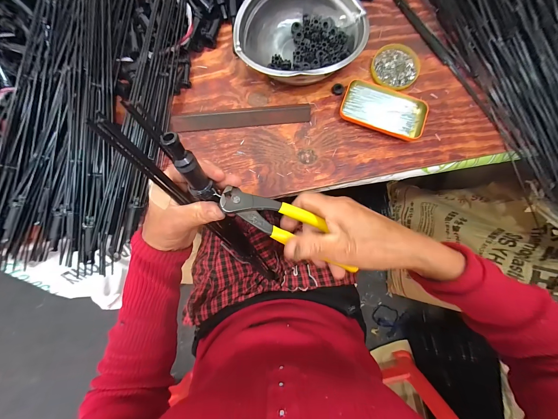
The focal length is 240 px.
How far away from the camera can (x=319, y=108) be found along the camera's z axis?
1.407 feet

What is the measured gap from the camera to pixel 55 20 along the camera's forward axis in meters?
0.380

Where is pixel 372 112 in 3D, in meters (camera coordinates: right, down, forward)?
(0.169, -0.175, 0.425)

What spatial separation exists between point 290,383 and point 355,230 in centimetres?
16.3

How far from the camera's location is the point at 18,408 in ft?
3.690

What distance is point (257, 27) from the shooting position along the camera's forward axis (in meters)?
0.401

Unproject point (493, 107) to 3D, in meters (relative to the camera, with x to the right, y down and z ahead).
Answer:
(0.395, -0.188, 0.434)

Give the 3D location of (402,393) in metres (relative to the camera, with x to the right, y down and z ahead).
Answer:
(0.577, 0.862, 1.104)

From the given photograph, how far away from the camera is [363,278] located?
114.4 centimetres

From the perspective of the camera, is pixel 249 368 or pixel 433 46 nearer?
pixel 249 368

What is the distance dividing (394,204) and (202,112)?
38.98 inches

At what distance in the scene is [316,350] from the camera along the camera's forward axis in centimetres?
29.6

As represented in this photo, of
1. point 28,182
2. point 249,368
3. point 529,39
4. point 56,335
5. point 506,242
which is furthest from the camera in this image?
point 56,335

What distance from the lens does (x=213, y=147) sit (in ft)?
1.364

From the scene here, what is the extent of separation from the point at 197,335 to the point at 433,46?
751 mm

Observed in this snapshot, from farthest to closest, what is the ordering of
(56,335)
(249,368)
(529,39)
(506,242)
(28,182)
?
(56,335)
(506,242)
(529,39)
(28,182)
(249,368)

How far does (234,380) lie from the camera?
245 millimetres

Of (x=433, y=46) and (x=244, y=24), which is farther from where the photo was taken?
(x=433, y=46)

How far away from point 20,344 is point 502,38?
1.969 metres

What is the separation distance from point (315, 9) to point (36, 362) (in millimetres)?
1799

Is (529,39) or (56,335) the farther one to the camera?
(56,335)

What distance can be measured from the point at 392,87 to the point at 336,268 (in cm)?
36.6

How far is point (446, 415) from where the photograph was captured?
78.8 cm
